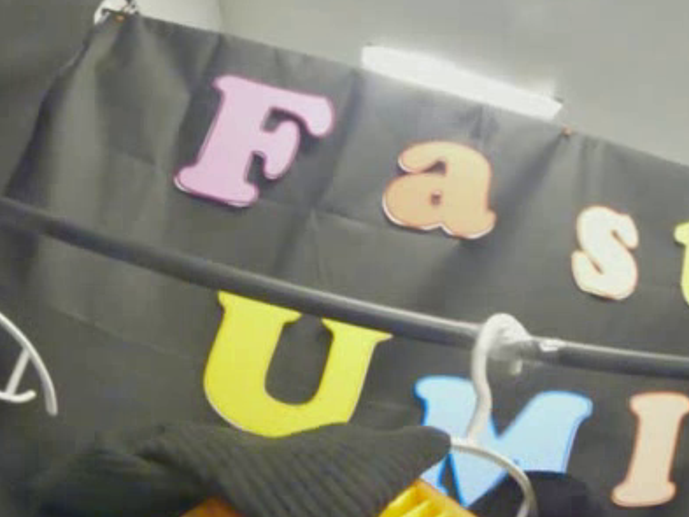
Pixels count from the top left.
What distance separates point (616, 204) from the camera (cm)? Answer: Approximately 110.5 cm.
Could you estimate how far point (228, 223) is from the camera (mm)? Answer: Approximately 1153 mm.
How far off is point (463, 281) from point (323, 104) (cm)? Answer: I get 58.5 cm.
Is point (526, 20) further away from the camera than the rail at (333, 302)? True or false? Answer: True
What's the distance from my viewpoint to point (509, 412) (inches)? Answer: Roughly 38.0 in from the viewpoint.
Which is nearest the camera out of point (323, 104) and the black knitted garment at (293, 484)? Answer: Should be the black knitted garment at (293, 484).
